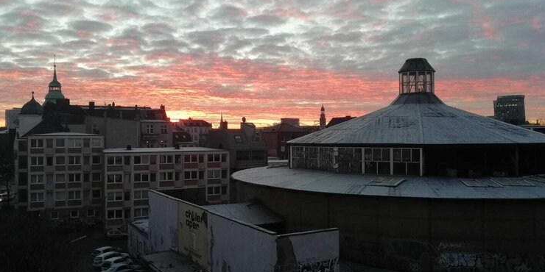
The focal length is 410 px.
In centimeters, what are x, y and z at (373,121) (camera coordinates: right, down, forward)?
(817, -116, 3331)

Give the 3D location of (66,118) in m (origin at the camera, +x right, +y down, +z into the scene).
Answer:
(-39.88, -3.34, 79.19)

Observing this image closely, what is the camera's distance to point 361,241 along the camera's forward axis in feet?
77.8

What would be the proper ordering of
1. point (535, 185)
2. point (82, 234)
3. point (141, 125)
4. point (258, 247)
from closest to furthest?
point (258, 247) < point (535, 185) < point (82, 234) < point (141, 125)

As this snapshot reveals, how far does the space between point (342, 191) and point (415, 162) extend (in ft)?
20.1

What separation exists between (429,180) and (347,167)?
5.93m

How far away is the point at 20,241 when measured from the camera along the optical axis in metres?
29.1

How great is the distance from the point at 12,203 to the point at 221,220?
6547 centimetres

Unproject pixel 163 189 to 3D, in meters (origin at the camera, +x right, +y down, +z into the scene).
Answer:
(-14.73, 7.20, 55.15)

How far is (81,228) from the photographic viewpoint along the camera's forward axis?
53.2 m

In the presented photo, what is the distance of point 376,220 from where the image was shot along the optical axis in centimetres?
2328

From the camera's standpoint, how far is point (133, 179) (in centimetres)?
5369

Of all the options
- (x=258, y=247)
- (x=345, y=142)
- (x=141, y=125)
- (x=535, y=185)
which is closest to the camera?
(x=258, y=247)

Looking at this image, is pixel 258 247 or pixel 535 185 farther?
pixel 535 185

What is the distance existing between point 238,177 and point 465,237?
19.6m

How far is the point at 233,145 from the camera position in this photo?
60605 millimetres

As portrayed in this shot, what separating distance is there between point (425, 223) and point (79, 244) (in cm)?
3937

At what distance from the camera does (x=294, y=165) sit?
3627 centimetres

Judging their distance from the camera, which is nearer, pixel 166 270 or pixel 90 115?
pixel 166 270

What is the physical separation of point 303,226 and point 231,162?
35.0 meters

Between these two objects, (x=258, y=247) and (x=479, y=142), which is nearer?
(x=258, y=247)

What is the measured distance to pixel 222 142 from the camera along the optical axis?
62.2 meters

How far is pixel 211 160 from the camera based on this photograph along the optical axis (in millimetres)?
57506
